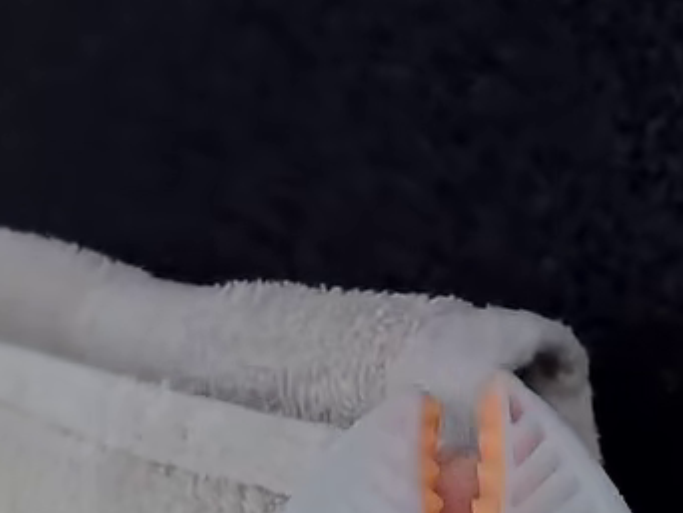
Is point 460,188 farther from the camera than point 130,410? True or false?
true

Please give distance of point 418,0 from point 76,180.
0.086 m

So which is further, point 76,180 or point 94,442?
point 76,180

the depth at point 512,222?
0.161 m

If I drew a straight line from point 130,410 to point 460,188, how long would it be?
0.062 m

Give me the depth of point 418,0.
0.180 m

